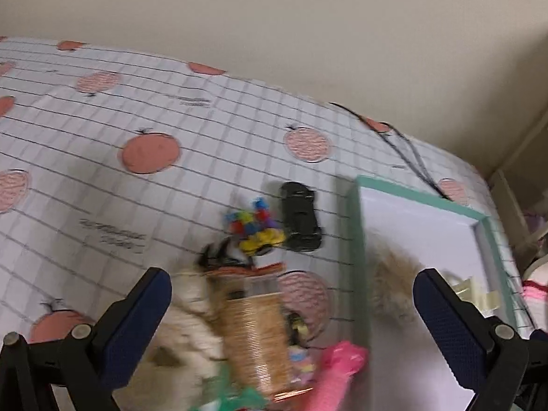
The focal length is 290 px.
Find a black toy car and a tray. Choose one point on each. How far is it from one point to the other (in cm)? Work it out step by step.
Black toy car: pixel (300, 218), depth ≈ 25.8 cm
Tray: pixel (350, 241), depth ≈ 28.6 cm
Gap across the image ≈ 5.9 cm
Depth gap = 28.6 - 25.8 = 2.8 cm
Total distance = √(gap across the image² + depth gap²) = √(5.9² + 2.8²) = 6.5 cm
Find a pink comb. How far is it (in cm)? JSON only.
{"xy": [325, 400], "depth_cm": 16.1}
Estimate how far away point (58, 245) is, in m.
0.186
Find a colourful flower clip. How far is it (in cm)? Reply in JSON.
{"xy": [257, 227], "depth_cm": 22.7}
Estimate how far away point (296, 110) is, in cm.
41.4
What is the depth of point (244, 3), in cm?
37.8
